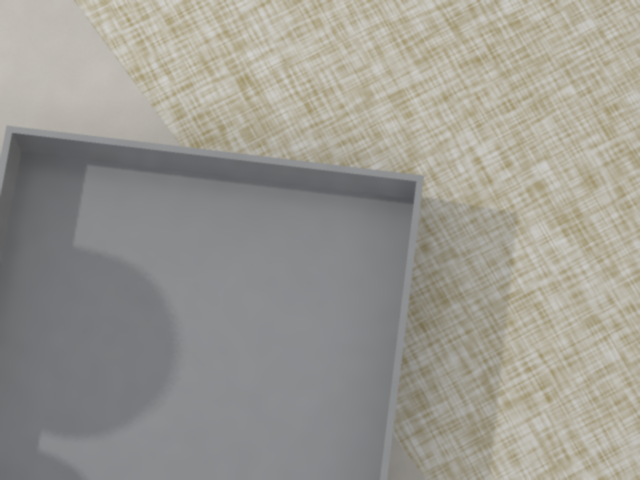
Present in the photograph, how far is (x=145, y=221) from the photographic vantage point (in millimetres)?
849

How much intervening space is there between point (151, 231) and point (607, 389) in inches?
8.16

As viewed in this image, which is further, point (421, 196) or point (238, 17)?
point (238, 17)

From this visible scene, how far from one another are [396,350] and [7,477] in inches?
6.76

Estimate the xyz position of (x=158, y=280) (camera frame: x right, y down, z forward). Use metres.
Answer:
(-0.070, 0.017, 0.841)

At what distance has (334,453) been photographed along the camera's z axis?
2.687 ft

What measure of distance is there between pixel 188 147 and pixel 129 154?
0.093 ft

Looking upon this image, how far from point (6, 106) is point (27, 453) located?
15.7cm

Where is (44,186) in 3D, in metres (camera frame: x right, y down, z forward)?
(-0.121, -0.023, 0.854)

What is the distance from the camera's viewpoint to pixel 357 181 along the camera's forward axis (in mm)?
836

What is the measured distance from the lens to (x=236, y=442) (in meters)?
0.82

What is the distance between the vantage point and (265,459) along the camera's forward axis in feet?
2.69

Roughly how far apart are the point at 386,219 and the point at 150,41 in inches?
5.32

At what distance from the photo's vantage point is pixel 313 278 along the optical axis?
0.84 meters

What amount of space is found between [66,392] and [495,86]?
0.23 metres

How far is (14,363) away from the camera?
832 mm

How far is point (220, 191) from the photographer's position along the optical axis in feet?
2.80

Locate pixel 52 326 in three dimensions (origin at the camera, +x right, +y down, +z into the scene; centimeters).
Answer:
(-11.5, 3.7, 83.6)

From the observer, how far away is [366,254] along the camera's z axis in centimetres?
84.3
